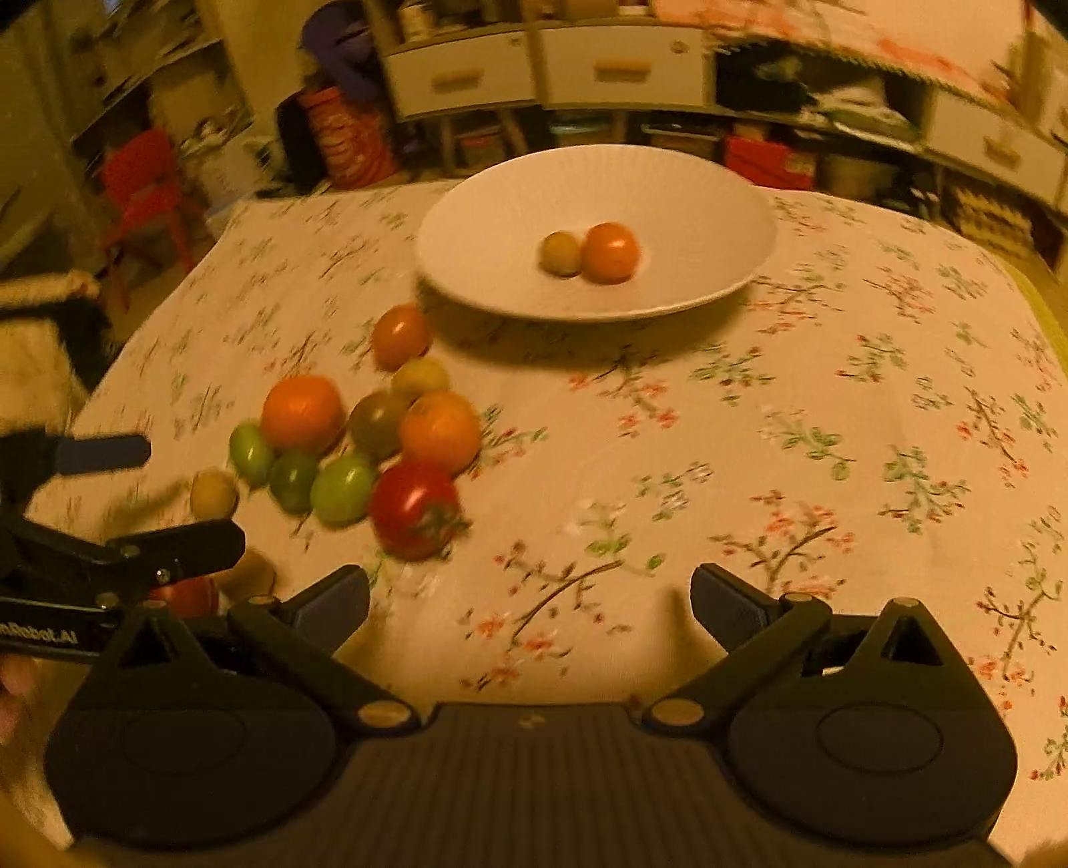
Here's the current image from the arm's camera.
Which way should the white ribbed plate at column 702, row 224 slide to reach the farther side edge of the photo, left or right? left
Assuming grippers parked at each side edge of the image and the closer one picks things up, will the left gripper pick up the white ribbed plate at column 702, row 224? no
